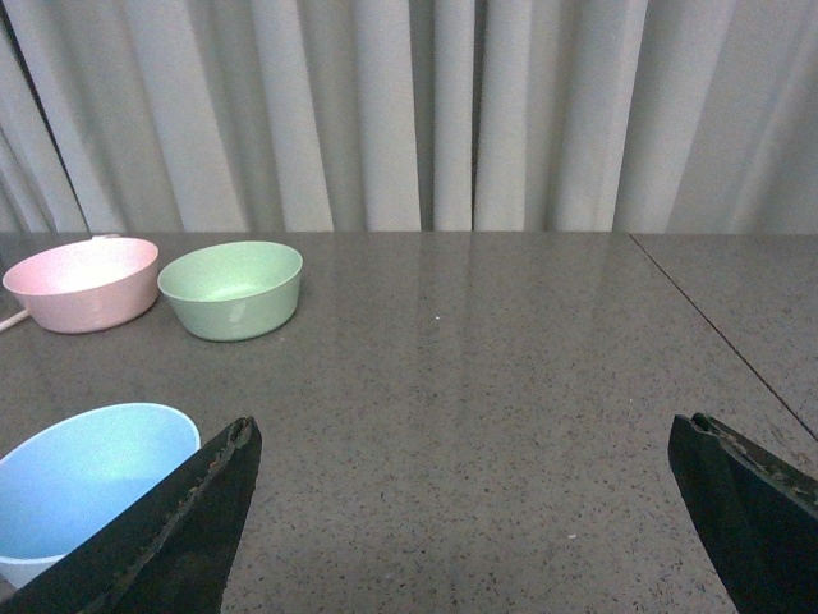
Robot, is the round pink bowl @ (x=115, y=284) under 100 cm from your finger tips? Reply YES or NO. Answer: YES
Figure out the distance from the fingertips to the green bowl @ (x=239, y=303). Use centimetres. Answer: Distance is 31.6 cm.
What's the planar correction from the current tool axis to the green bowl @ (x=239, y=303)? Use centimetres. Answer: The in-plane displacement from the gripper axis to the green bowl @ (x=239, y=303) amounts to 13.7 cm to the left and 11.7 cm down.
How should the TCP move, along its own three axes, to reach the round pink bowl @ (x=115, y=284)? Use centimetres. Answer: Go 24.9 cm to the left, 11.6 cm down and 29.1 cm forward.
